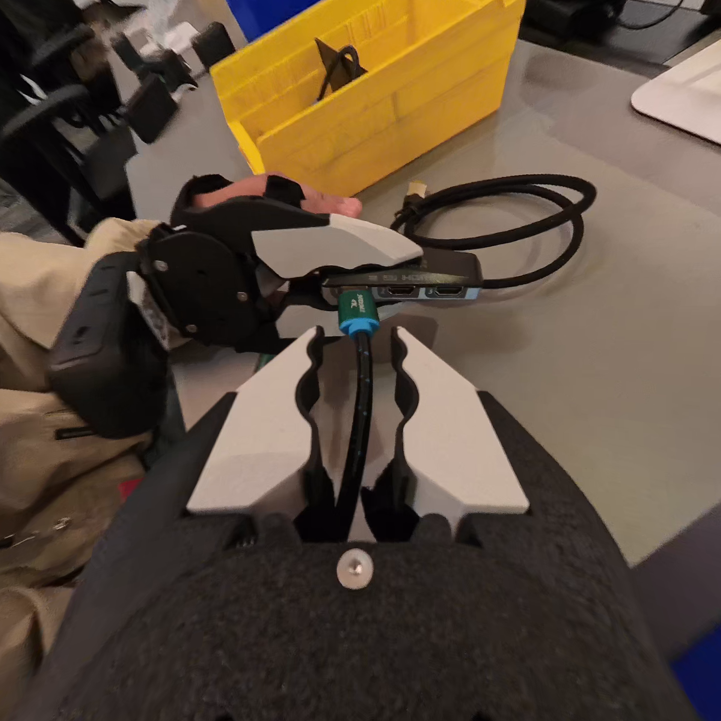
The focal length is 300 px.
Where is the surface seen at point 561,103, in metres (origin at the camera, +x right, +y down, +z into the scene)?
(0.220, -0.282, 0.332)

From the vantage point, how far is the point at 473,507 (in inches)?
2.46

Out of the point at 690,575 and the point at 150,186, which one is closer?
the point at 690,575

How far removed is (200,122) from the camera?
56.6cm

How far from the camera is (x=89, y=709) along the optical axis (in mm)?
37

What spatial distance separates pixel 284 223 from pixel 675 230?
30.2 cm

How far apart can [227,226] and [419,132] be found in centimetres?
28.4

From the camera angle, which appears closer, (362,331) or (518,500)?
(518,500)

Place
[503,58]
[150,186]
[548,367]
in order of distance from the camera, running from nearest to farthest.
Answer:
[548,367], [503,58], [150,186]

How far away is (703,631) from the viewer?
0.149 meters

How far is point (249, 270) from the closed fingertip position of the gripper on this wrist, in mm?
72

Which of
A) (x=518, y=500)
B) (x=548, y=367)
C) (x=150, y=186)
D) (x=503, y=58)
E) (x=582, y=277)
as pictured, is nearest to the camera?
(x=518, y=500)

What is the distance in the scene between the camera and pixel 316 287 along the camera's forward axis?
0.197 metres

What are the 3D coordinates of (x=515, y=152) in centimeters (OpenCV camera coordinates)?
(16.3, -22.0, 31.9)

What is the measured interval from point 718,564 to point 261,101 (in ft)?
1.975

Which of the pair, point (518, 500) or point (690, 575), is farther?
point (690, 575)

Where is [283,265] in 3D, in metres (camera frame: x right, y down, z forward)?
(-0.042, -0.052, 0.166)

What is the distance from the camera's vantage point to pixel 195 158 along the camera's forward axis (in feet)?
1.650

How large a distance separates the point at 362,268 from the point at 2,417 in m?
0.316

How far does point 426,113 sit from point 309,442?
0.373 metres

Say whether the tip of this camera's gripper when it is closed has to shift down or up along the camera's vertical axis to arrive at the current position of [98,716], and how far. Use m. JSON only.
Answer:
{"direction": "down", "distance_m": 0.058}

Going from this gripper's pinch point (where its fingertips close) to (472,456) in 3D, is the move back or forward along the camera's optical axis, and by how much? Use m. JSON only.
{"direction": "back", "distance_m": 0.079}

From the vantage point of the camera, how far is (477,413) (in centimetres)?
8.5

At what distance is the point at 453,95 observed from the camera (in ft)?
1.023

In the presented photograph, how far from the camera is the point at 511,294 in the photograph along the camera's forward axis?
0.252m

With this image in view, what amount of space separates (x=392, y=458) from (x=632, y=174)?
32.8 cm

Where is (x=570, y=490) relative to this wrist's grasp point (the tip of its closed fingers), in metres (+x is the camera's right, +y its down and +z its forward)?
(0.046, 0.043, -0.087)
